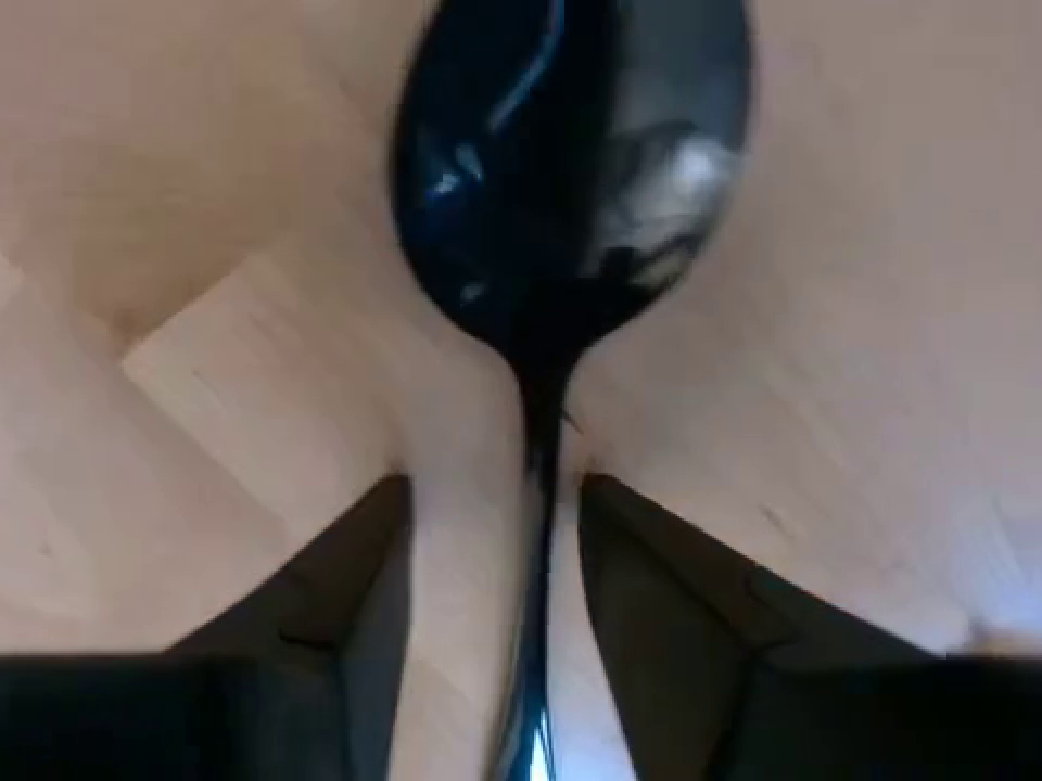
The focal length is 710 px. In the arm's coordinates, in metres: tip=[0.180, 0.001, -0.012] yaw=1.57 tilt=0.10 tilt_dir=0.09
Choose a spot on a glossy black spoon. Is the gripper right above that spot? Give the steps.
Glossy black spoon: at (567, 161)
Spot straight below the gripper: (494, 510)
Error right in the image ≈ 0.006 m
Error up in the image ≈ 0.053 m
Image right, in the arm's axes = (cos(yaw), sin(yaw)) = (cos(1.57), sin(1.57)) = (0.001, 1.000)
Image up, in the arm's axes = (-sin(yaw), cos(yaw)) = (-1.000, 0.001)
Move = error right * image right + error up * image up = 0.006 * (0.001, 1.000) + 0.053 * (-1.000, 0.001) = (-0.053, 0.006) m
New position = tip + move = (0.180, 0.001) + (-0.053, 0.006) = (0.127, 0.007) m
Length of the move = sqrt((-0.053)^2 + 0.006^2) = 0.053 m
Lined up (within 0.02 m)? 0.053 >= 0.02, so no
